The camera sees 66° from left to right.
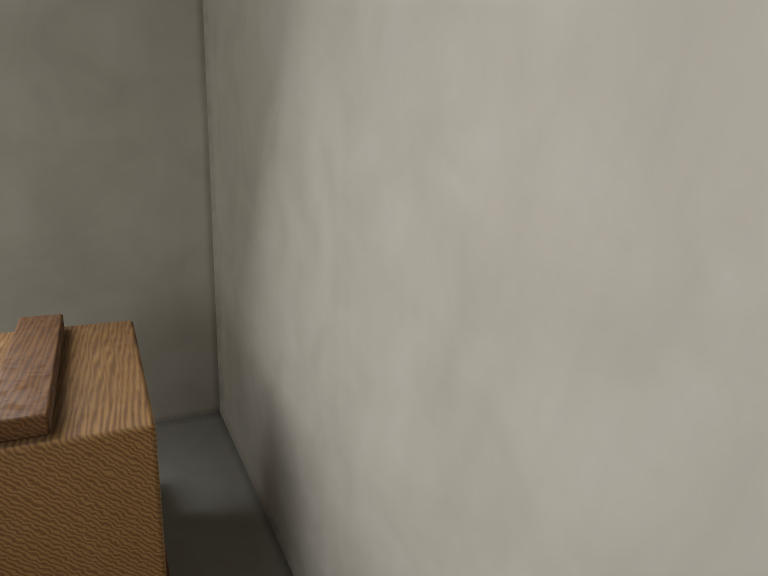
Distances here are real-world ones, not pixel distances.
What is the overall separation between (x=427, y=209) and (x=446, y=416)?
391mm

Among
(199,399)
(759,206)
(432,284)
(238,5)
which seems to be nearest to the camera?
(759,206)

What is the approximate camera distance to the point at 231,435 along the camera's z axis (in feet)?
10.644

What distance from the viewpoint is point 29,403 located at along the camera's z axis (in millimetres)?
1484

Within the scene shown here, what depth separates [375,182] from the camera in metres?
1.305

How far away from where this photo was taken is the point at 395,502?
134.9 centimetres

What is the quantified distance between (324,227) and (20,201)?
200.7 centimetres

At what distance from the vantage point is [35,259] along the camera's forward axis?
291.9cm

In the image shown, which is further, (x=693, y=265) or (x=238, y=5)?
(x=238, y=5)

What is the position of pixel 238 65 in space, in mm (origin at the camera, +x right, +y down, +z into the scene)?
(-589, -901, 2383)

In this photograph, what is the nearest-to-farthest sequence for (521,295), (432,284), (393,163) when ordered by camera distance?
(521,295), (432,284), (393,163)

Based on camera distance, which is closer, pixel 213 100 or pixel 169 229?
pixel 213 100

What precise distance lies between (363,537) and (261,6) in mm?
1722

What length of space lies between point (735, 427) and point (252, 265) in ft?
6.819

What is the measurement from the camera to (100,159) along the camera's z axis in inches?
115.63

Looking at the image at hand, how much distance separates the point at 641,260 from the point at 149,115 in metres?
2.870

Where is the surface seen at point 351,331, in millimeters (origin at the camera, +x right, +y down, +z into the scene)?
(-83, 111, 1508)

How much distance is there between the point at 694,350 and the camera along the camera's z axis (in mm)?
626

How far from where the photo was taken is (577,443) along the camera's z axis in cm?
79.7

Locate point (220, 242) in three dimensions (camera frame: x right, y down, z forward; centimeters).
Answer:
(-85.1, -23.7, 306.5)

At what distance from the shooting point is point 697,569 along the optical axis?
0.644m

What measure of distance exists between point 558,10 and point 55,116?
276.1 cm

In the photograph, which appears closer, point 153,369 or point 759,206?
point 759,206
